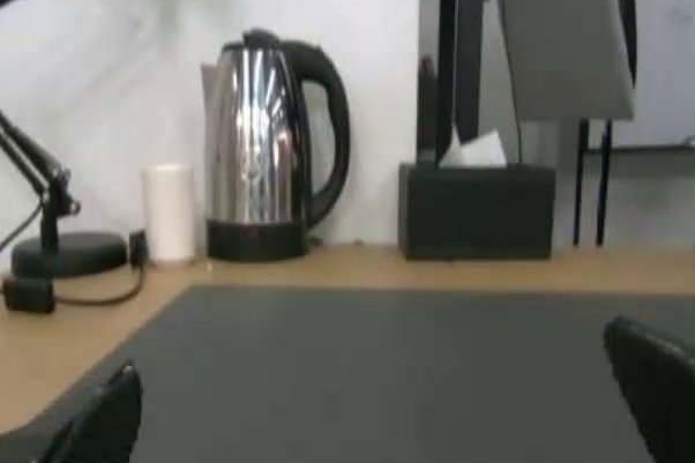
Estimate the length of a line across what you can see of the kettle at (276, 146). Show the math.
True size ~ 20.1 cm
Endpoints: (206, 146), (350, 146)
Size in pixels = 350 - 206 = 144 px
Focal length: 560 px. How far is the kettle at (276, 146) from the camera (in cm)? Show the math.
Depth = focal length * true size / size in pixels = 560 * 20.1 / 144 = 78.2 cm
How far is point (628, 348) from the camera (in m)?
0.113
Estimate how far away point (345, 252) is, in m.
0.821
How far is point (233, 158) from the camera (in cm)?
73.6
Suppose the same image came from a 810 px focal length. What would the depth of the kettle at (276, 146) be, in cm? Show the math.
Depth = focal length * true size / size in pixels = 810 * 20.1 / 144 = 113.1 cm
